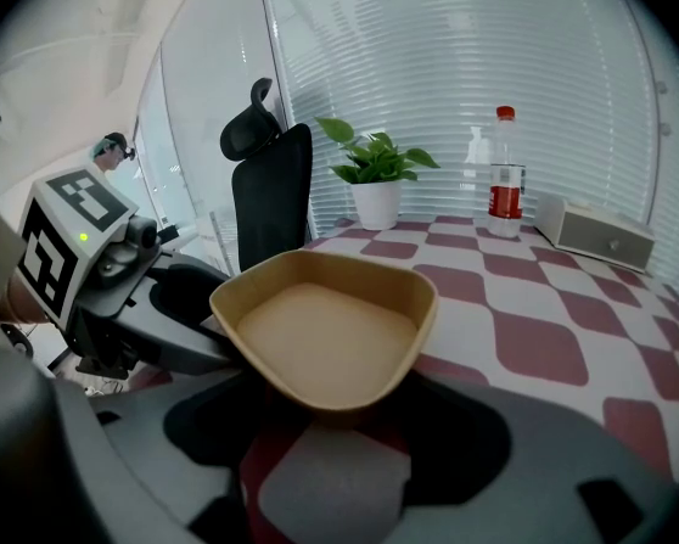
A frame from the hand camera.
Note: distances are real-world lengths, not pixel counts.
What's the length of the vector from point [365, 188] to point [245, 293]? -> Approximately 27.1 cm
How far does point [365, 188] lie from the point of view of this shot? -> Approximately 32.1 cm
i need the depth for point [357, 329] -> Approximately 11.9 cm
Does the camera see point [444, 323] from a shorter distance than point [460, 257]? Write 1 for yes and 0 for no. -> 1
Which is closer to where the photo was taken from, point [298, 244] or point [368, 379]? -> Point [368, 379]
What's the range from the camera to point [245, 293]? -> Approximately 17.3 cm
